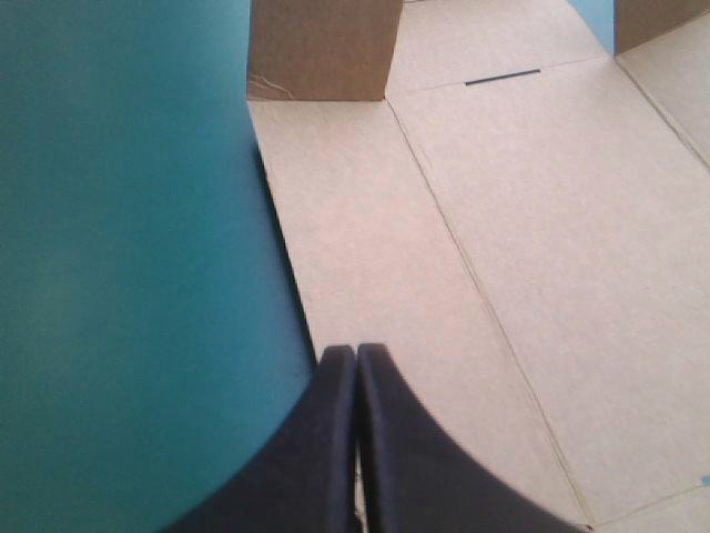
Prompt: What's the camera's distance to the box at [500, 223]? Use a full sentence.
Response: The distance from the camera to the box at [500, 223] is 29.3 centimetres.

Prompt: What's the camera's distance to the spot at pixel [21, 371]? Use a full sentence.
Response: The distance from the camera to the spot at pixel [21, 371] is 23.4 centimetres.

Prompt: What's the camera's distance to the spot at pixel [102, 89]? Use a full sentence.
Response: The distance from the camera to the spot at pixel [102, 89] is 33.6 centimetres.

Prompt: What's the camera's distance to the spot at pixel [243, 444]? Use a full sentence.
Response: The distance from the camera to the spot at pixel [243, 444] is 22.2 centimetres.

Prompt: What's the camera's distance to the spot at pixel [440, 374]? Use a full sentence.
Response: The distance from the camera to the spot at pixel [440, 374] is 24.4 centimetres.

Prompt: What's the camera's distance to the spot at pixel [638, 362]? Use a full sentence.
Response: The distance from the camera to the spot at pixel [638, 362] is 25.5 centimetres.

